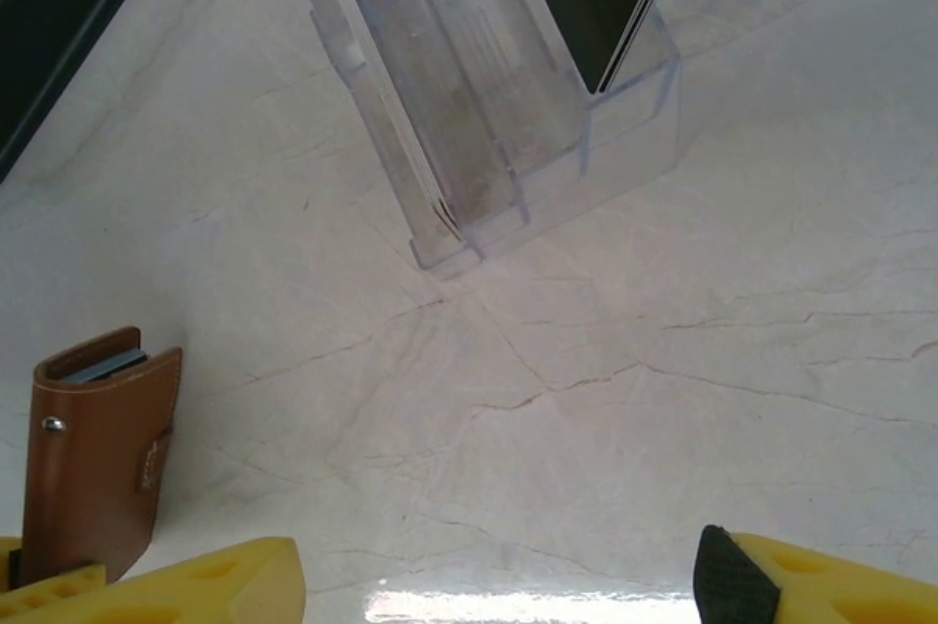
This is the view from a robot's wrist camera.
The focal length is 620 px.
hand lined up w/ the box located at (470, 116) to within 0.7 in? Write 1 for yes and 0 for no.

0

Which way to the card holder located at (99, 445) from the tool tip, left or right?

Hmm, left.

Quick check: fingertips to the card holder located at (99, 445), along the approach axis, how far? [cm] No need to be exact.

Still 12 cm.

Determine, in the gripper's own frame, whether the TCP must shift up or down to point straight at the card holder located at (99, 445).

Move the gripper down.

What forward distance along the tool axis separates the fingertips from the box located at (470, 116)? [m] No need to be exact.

Around 0.19 m forward.

